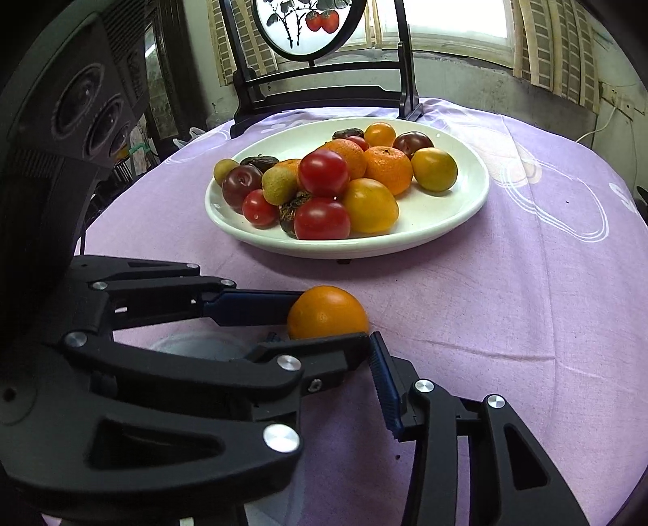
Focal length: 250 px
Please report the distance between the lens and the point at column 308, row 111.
The camera is separated from the point at column 308, row 111 by 0.414 m.

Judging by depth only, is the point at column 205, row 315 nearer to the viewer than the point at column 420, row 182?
Yes.

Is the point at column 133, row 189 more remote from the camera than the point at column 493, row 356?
Yes.

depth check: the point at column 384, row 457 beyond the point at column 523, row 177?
No.

